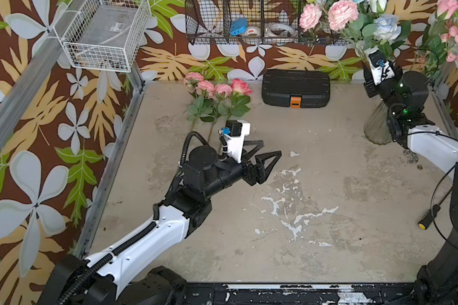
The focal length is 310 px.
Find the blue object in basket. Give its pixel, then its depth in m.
(239, 26), 0.977 m
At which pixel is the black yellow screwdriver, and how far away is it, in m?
(423, 223), 0.859 m
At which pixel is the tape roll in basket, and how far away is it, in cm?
(279, 28), 100.1 cm
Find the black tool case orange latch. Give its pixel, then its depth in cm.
(295, 89), 115.0 cm
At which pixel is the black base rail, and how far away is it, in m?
(196, 302), 0.754 m
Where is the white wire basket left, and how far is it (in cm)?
(103, 29), 86.5 cm
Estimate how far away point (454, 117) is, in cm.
117.1
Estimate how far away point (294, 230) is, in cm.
87.3
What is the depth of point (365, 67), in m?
0.84
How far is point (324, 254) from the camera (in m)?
0.84
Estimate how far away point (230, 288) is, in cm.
78.4
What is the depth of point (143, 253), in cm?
49.1
